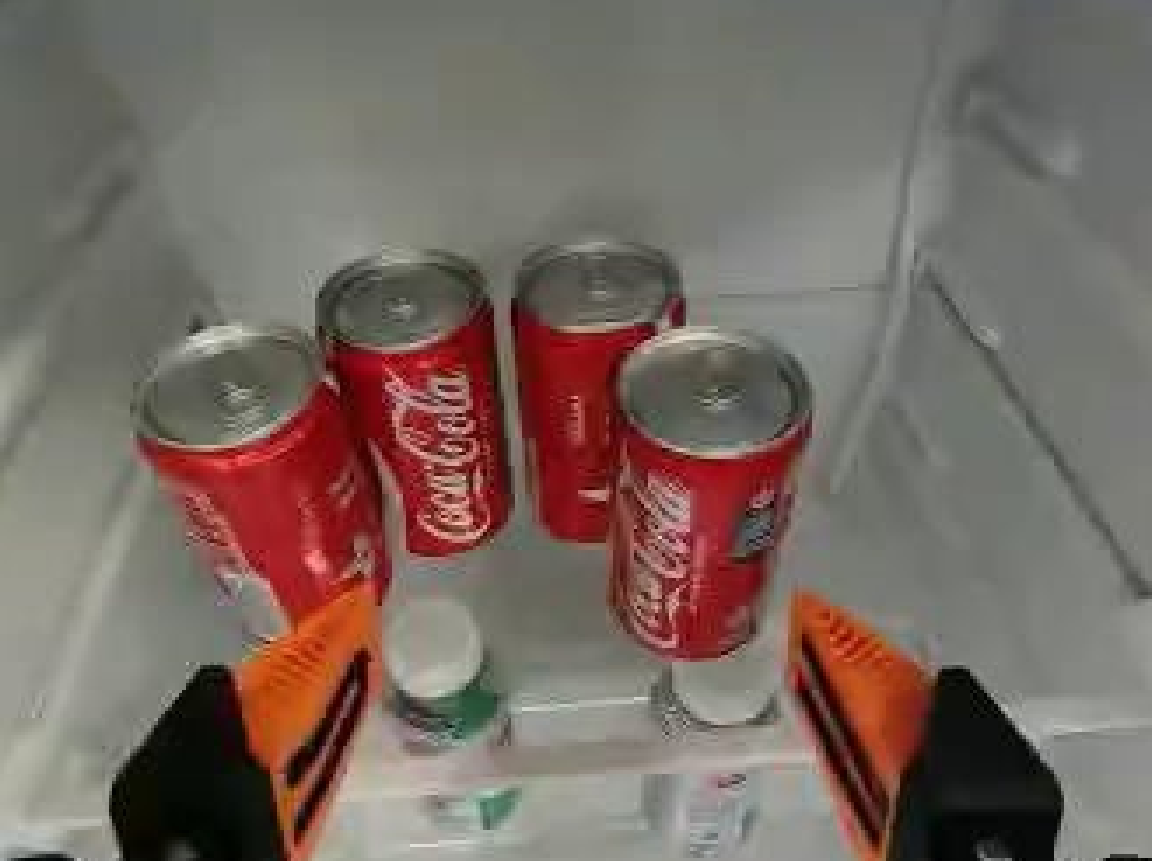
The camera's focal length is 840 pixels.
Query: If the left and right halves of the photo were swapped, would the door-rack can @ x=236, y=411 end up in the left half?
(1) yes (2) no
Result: 2
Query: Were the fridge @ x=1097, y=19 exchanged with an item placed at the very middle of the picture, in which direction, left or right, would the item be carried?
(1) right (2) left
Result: 1
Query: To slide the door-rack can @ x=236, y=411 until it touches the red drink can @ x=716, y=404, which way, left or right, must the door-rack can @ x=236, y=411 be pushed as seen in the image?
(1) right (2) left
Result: 1
